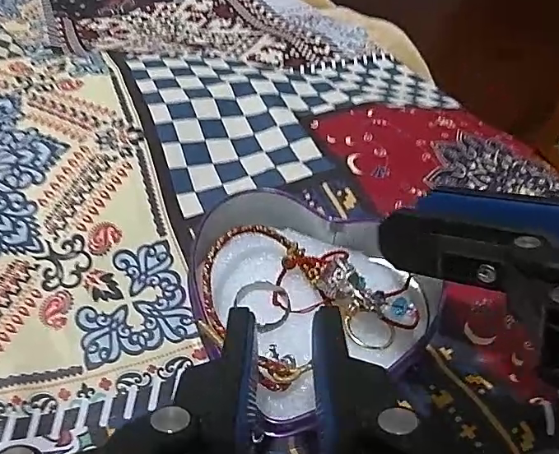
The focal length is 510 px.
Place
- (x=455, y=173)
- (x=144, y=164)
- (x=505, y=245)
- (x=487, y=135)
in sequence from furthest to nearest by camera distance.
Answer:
(x=487, y=135) → (x=455, y=173) → (x=144, y=164) → (x=505, y=245)

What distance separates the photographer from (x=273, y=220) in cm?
21.1

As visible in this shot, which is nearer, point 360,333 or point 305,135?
point 360,333

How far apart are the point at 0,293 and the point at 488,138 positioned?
295mm

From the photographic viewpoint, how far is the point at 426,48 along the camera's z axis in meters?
1.557

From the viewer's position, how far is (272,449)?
17.7cm

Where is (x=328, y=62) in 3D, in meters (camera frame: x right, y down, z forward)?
(0.041, -0.137, 0.406)

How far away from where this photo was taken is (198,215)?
24.1cm

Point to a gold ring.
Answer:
(370,333)

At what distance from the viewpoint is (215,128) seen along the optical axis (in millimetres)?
274

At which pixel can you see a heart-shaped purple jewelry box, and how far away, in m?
[225, 226], 0.201 m

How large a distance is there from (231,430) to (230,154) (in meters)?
0.204

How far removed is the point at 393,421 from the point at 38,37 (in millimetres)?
466

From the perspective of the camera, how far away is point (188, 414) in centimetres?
8.1

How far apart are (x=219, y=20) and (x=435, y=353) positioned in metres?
0.411

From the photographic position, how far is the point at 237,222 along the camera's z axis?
0.669ft

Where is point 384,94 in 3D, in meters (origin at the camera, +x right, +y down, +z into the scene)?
(0.078, -0.098, 0.362)

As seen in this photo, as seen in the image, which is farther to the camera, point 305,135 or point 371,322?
point 305,135

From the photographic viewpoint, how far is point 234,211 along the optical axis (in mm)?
205
